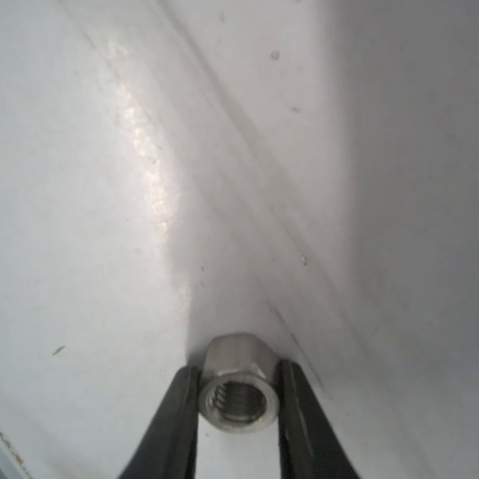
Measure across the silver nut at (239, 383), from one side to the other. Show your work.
Actual span ≈ 2.0 cm
Edges: (200, 383), (274, 383)
Span in the image = 274 - 200 = 74 px
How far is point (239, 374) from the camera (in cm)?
8.1
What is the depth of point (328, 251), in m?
0.079
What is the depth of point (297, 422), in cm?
7.1
